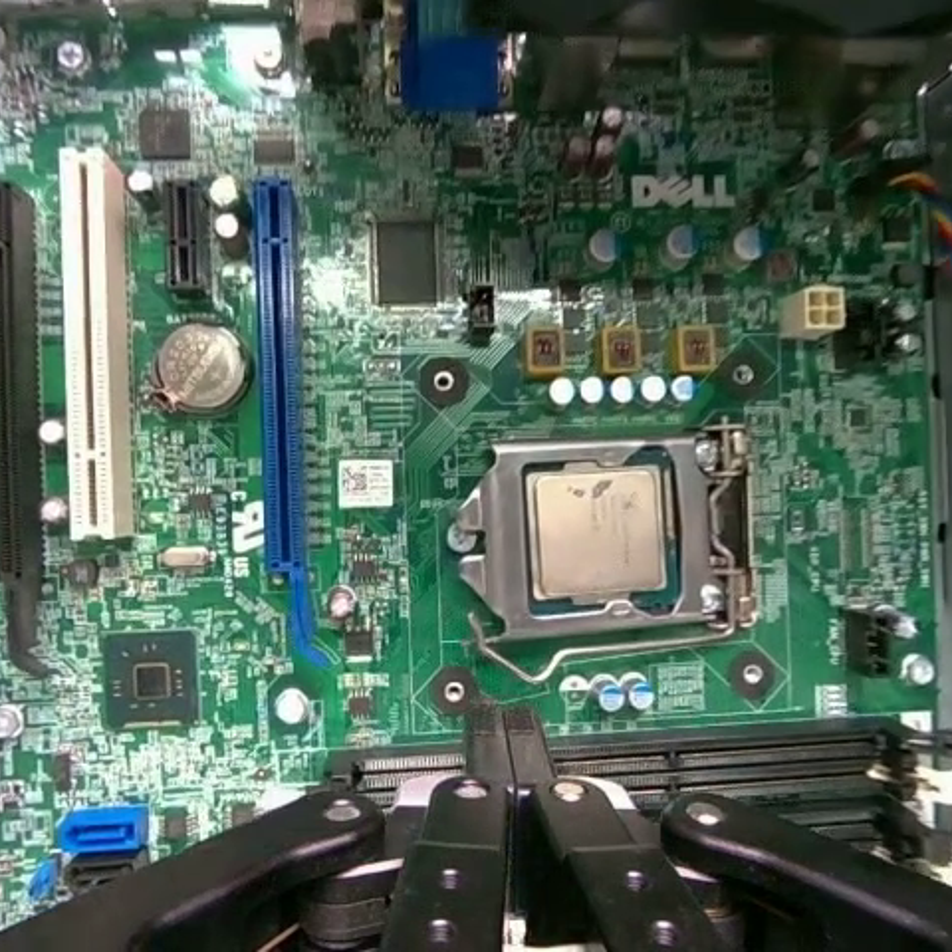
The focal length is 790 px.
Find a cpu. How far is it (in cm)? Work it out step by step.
Pixel: (599, 528)
Edge pixels: (592, 465), (601, 599)
Span in pixels = √((601 - 592)² + (599 - 465)²) = 134 px
Actual span ≈ 3.3 cm
Distance from the camera = focal length · actual span / span in pixels = 790 · 3.3 / 134 = 19.5 cm
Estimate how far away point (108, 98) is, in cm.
18.7
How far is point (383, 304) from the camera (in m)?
0.192
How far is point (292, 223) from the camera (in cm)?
18.4
